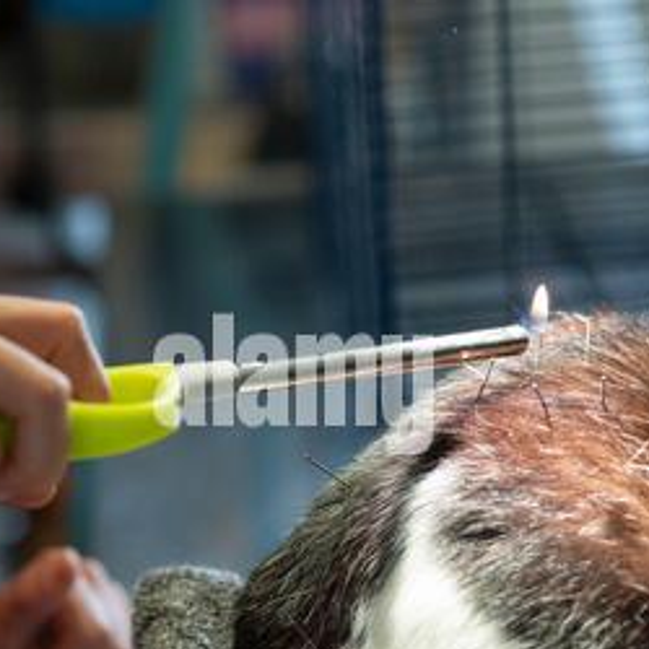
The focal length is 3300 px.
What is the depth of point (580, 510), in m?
1.129
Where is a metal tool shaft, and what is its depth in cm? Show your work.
Pixel: (351, 364)
Edge pixels: (185, 385), (528, 341)
Apparent span = √((528 - 185)² + (385 - 341)²) = 346 px
Real span ≈ 12.3 cm
Distance = focal length · real span / apparent span = 3300 · 12.3 / 346 = 117.3 cm
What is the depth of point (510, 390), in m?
1.199
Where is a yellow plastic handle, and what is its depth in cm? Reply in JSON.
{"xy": [89, 427], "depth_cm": 113.0}
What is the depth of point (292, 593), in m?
1.209
